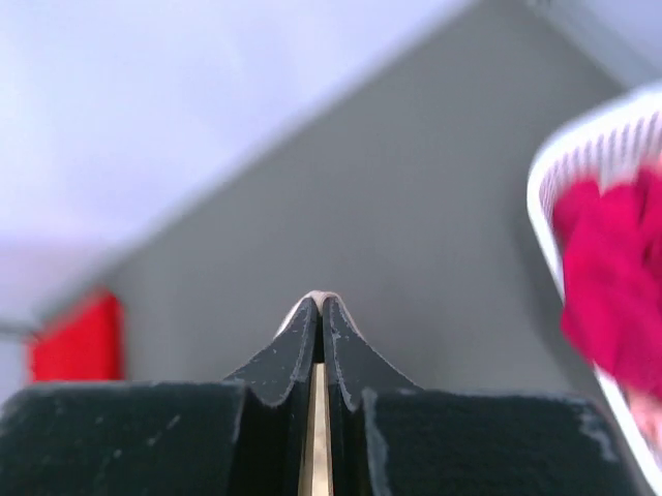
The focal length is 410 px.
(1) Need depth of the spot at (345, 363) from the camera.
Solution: Measured from the camera, the spot at (345, 363) is 8.7 cm away.
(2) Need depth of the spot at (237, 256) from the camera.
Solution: Measured from the camera, the spot at (237, 256) is 68.2 cm away.
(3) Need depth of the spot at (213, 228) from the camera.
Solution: Measured from the camera, the spot at (213, 228) is 73.3 cm away.
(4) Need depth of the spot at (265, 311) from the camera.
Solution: Measured from the camera, the spot at (265, 311) is 61.6 cm away.
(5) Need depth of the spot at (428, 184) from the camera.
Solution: Measured from the camera, the spot at (428, 184) is 55.4 cm away.
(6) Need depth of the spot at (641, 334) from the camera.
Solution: Measured from the camera, the spot at (641, 334) is 28.5 cm away.
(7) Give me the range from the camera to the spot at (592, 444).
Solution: The photo places the spot at (592, 444) at a depth of 3.1 cm.
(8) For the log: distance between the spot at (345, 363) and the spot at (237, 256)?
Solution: The Euclidean distance from the spot at (345, 363) to the spot at (237, 256) measures 61.6 cm.
